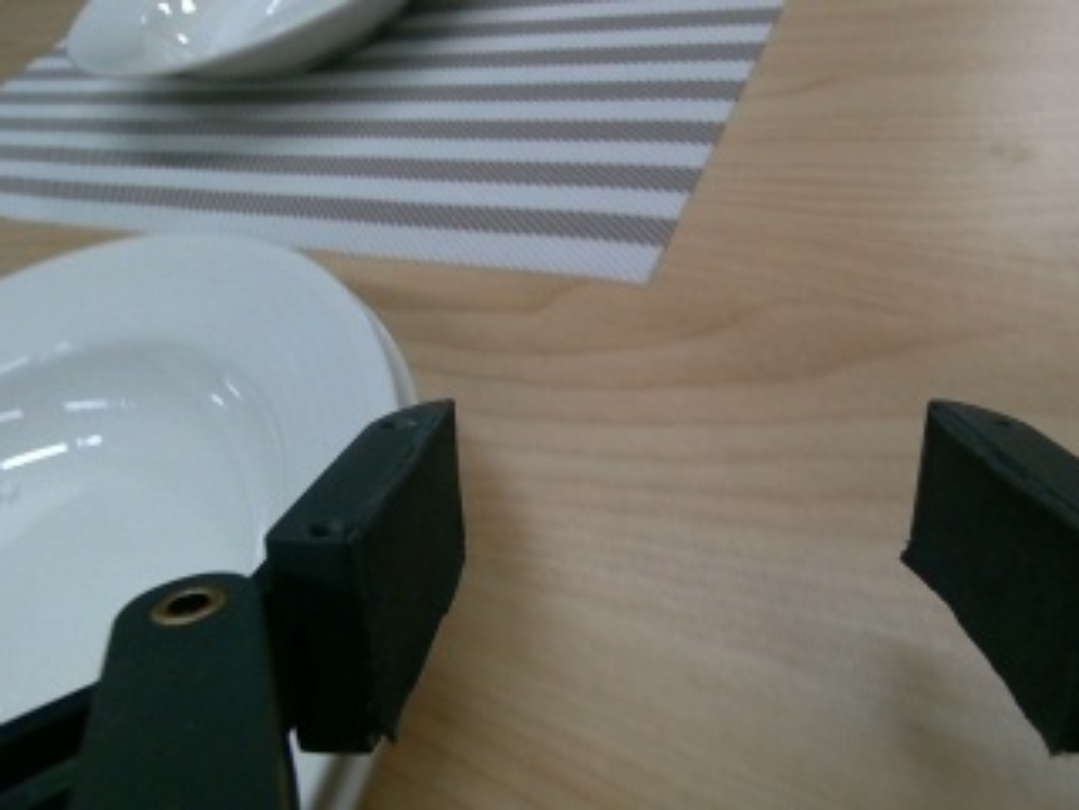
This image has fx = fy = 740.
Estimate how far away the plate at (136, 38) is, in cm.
35.0
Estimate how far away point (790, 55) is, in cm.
24.6
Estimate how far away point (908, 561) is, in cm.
10.3
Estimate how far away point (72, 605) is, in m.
0.175
